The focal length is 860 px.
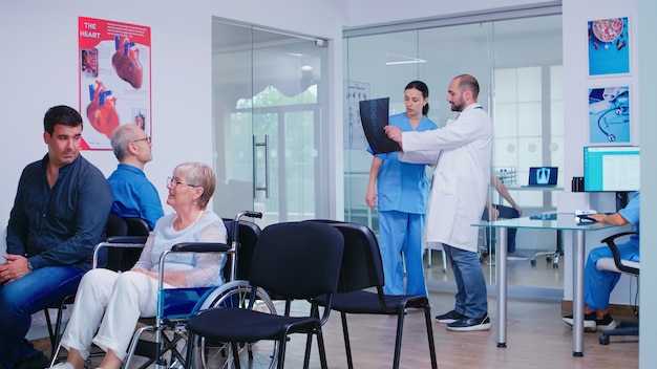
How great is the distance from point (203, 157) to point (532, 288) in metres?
2.64

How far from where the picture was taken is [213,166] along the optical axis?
19.5 feet

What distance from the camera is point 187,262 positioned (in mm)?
3713

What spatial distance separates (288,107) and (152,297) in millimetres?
3253

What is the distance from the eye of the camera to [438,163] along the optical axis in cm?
528

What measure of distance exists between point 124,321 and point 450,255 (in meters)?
2.34

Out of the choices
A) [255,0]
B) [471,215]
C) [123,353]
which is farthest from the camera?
[255,0]

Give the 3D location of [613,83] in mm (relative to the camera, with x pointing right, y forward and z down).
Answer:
(1817, 5500, -646)

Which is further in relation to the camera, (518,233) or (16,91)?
(518,233)

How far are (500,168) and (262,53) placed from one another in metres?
1.99

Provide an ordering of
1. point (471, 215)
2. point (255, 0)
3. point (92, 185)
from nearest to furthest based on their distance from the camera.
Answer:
point (92, 185) → point (471, 215) → point (255, 0)

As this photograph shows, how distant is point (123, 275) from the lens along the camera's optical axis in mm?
3498

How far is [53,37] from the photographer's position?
15.8 feet

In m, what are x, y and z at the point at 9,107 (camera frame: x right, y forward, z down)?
(-1.71, 4.62, -0.41)

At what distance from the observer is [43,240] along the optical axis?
13.4ft

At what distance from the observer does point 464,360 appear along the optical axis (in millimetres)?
4332

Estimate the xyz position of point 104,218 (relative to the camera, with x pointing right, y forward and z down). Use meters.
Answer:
(-1.06, 4.07, 0.16)

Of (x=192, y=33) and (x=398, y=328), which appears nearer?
(x=398, y=328)

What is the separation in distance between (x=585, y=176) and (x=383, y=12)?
2.38m

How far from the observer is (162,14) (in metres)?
5.46

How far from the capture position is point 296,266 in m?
3.43

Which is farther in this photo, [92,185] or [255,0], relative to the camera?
[255,0]

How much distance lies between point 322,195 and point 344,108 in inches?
30.4
